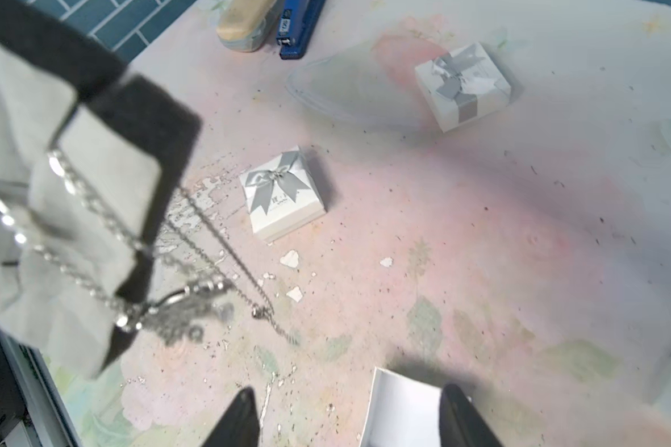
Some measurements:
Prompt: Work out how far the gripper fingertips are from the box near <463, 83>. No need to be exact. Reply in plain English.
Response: Straight-line range from the fingertips to the box near <463, 83>: 368 millimetres.

